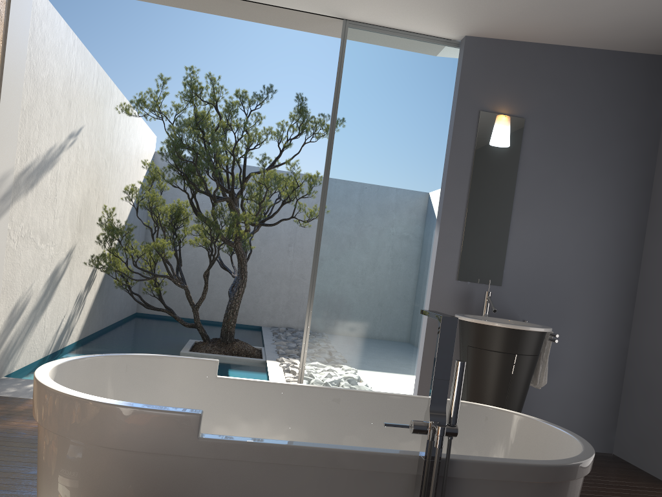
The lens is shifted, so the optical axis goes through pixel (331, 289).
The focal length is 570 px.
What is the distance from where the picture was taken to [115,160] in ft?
23.5

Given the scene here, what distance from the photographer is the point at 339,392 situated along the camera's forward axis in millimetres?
2628

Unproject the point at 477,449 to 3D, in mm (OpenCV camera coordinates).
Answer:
(681, 741, 2660)

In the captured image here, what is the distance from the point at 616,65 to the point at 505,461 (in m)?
3.76

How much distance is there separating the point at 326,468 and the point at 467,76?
3403mm

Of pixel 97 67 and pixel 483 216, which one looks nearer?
pixel 483 216

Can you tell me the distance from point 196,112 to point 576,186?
408cm

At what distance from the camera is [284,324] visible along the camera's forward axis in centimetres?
1014

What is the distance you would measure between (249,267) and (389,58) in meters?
6.18

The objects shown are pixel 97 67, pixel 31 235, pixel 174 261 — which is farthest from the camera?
pixel 174 261

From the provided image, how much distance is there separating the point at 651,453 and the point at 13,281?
500 cm

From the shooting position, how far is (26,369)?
16.5 feet

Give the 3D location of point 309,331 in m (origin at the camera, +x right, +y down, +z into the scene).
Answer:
(-0.16, 0.31, 4.29)

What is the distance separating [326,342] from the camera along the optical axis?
14.2 feet

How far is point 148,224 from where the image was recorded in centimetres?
698

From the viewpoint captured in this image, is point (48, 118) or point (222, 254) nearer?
point (48, 118)

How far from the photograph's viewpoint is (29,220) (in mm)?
4679

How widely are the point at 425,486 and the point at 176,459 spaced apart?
758mm

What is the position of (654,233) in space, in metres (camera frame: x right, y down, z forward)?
(2.49, -0.43, 4.40)

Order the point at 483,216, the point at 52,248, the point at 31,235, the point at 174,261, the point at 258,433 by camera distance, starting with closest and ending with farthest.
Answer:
the point at 258,433 → the point at 483,216 → the point at 31,235 → the point at 52,248 → the point at 174,261

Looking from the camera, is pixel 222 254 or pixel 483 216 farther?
pixel 222 254

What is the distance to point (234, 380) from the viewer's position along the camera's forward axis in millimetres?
2560

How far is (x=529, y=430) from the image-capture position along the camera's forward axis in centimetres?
254
